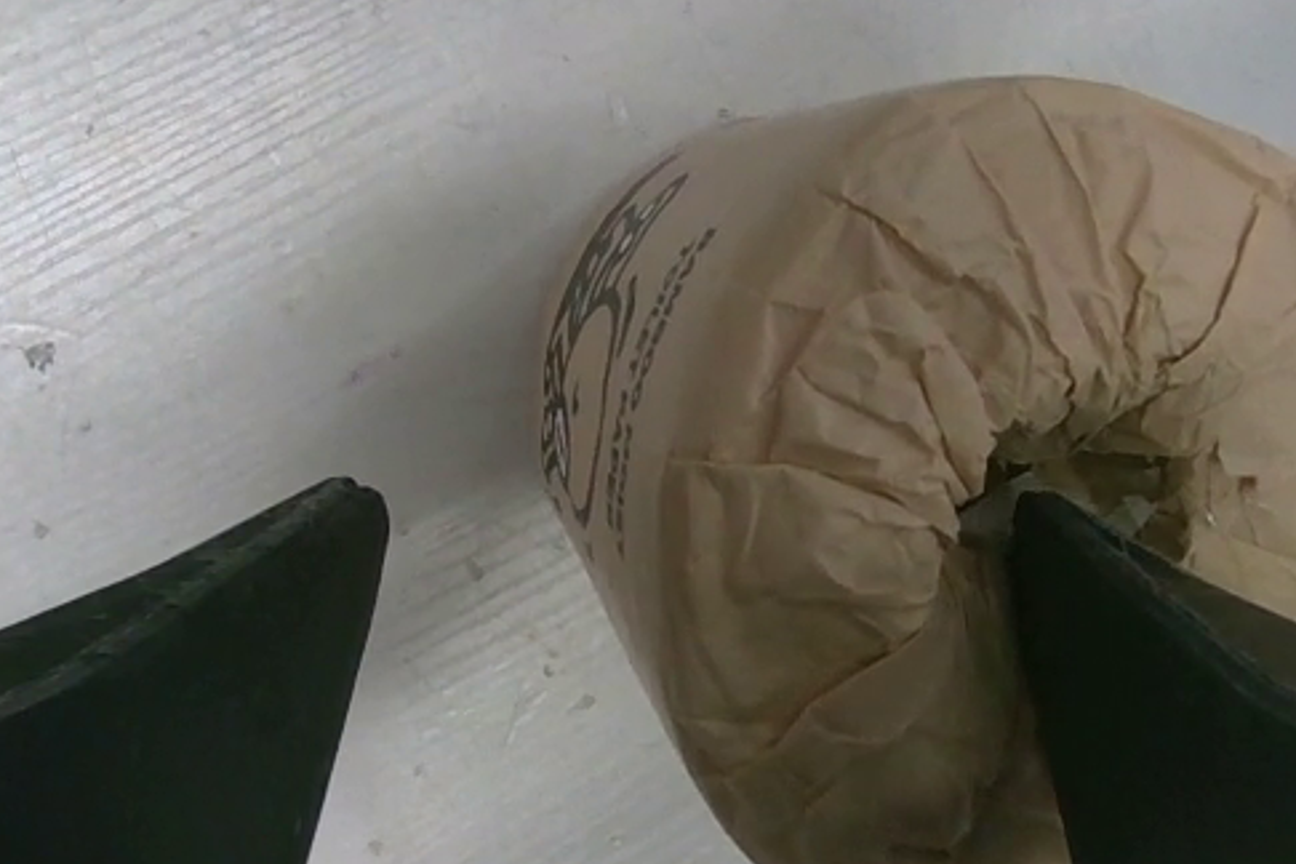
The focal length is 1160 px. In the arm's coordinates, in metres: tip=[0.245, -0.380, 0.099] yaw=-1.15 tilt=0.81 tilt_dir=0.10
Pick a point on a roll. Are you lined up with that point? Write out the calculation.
Roll: pixel (860, 420)
Spot straight below the gripper: (690, 510)
Error right in the picture: about 0.008 m
Error up in the picture: about 0.017 m
Picture right, in the arm's axes = (cos(yaw), sin(yaw)) = (cos(-1.15), sin(-1.15)) = (0.408, -0.913)
Picture up, in the arm's axes = (-sin(yaw), cos(yaw)) = (0.913, 0.408)
Move = error right * picture right + error up * picture up = 0.008 * (0.408, -0.913) + 0.017 * (0.913, 0.408) = (0.019, 0.000) m
Goal = tip + move = (0.245, -0.380) + (0.019, 0.000) = (0.264, -0.380) m
Distance to move = sqrt(0.019^2 + 0.000^2) = 0.019 m
Lined up (within 0.02 m)? 0.019 < 0.02, so yes
